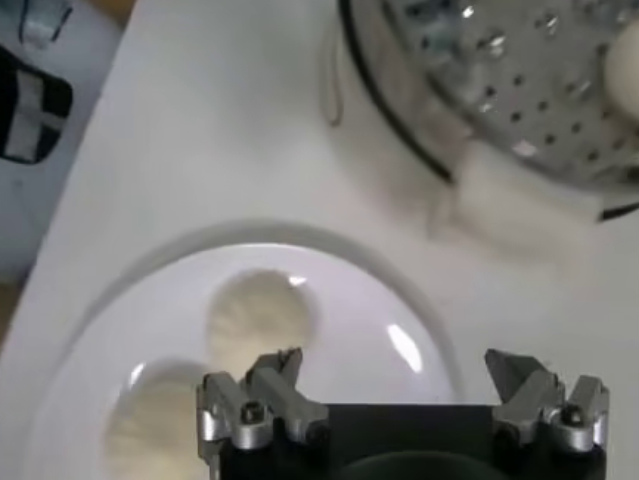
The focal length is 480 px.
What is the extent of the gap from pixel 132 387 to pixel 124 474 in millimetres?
63

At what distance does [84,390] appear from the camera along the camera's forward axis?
0.366 metres

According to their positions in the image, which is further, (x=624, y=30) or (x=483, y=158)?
(x=624, y=30)

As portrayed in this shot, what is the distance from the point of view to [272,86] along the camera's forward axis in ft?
1.484

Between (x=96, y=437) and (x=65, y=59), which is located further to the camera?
(x=65, y=59)

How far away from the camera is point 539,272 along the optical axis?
1.476 ft

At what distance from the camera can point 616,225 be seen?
1.543 ft

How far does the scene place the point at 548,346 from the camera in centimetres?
43.6

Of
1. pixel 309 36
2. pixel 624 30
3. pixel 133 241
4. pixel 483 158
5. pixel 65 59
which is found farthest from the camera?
pixel 65 59

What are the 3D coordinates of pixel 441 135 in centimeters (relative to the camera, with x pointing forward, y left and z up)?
(26.4, -6.9, 5.8)

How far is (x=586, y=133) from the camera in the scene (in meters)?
0.321

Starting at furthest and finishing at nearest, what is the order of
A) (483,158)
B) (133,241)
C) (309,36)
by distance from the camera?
(309,36) > (133,241) > (483,158)

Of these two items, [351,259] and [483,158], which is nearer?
[483,158]

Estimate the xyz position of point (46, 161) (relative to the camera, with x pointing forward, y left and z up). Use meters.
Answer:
(0.906, 0.478, 0.138)

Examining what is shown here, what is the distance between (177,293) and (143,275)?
3.8 cm

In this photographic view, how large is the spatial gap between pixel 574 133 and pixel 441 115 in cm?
13.2

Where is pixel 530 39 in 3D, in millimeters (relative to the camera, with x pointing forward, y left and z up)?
(329, -150, 143)

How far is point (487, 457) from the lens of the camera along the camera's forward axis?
136 millimetres

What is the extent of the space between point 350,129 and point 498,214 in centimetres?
23.3

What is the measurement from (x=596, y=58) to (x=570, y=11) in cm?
4.0

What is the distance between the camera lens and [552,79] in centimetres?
32.6

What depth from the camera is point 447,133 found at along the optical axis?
0.850 ft

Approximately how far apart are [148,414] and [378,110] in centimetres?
28.1
